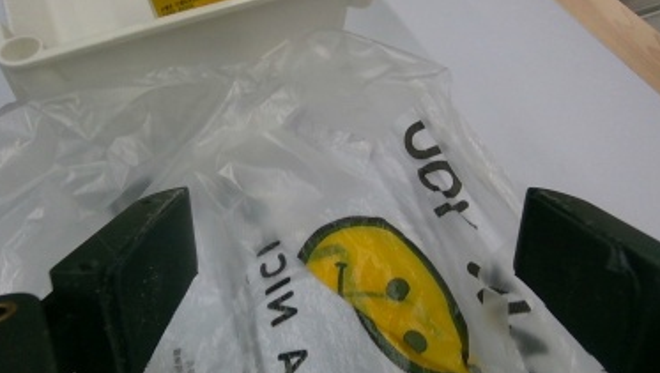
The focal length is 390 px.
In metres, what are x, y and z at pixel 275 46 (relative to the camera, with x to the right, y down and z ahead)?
(-0.031, -0.079, 0.220)

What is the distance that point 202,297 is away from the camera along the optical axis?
0.193 meters

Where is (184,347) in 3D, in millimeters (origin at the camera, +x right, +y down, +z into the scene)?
(-69, 76, 181)

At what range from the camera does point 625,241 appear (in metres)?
0.068

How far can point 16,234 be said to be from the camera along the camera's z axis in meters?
0.149

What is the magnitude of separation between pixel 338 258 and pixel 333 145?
70mm

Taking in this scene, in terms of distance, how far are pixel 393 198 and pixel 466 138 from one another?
6.3 cm

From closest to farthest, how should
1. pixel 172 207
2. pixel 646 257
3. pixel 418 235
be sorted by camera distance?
pixel 646 257 → pixel 172 207 → pixel 418 235

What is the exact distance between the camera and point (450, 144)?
0.184 m

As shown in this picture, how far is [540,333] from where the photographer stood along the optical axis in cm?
15.2

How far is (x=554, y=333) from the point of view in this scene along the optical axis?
149mm

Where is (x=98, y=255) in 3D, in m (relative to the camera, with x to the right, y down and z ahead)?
(-0.040, 0.012, 0.067)

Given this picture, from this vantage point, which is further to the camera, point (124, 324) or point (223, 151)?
point (223, 151)

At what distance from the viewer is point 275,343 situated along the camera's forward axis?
0.185 meters

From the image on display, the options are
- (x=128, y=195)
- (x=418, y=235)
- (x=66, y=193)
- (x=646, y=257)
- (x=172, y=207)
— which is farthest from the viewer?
(x=418, y=235)

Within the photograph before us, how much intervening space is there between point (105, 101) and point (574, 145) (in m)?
0.275

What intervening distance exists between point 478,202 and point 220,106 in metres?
0.147

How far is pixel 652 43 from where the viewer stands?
0.333 m

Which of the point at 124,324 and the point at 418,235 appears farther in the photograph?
the point at 418,235

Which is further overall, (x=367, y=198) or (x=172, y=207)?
(x=367, y=198)

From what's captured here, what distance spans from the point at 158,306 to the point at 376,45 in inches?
5.86

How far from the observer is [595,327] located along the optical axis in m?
0.073

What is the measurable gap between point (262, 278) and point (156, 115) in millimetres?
97
